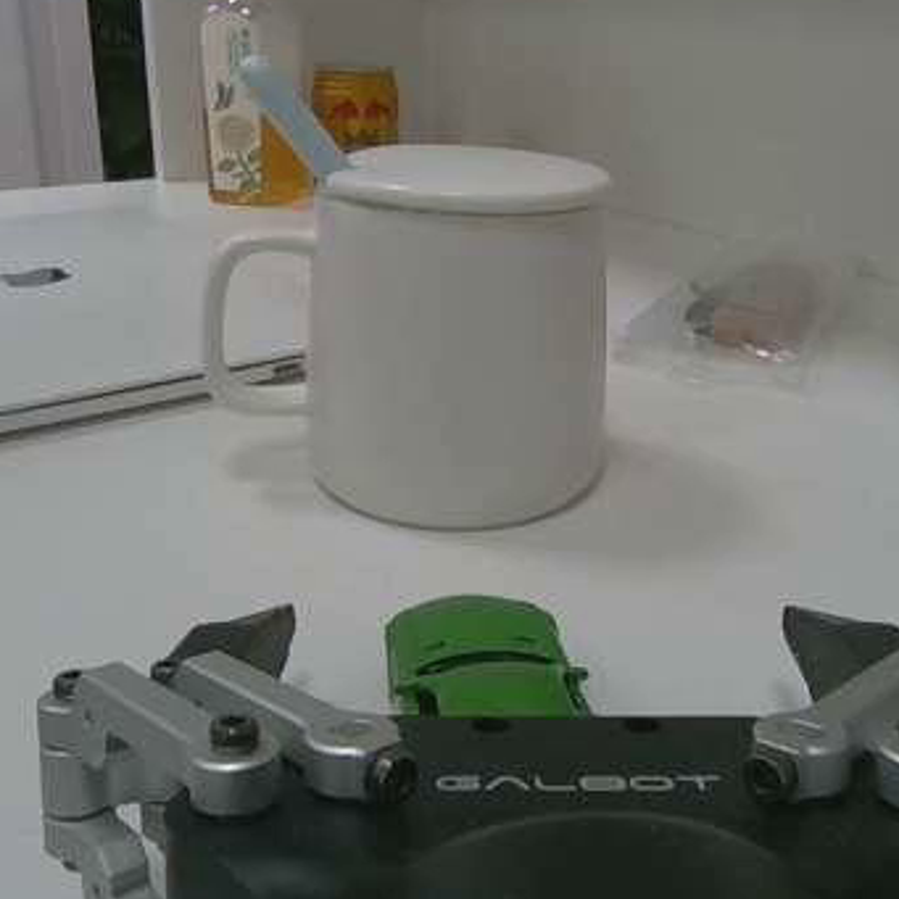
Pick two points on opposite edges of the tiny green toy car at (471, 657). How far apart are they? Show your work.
True span ≈ 3.7 cm
Endpoints: (386, 657), (568, 657)
Span in the image = 568 − 386 = 182 px
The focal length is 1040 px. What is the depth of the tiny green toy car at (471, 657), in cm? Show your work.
Distance from the camera = focal length × true span / span in the image = 1040 × 3.7 / 182 = 21.1 cm
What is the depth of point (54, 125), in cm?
208.6
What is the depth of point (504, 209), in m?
0.267
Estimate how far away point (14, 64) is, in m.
2.018
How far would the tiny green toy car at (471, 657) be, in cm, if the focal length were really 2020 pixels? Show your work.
Distance from the camera = focal length × true span / span in the image = 2020 × 3.7 / 182 = 41.1 cm
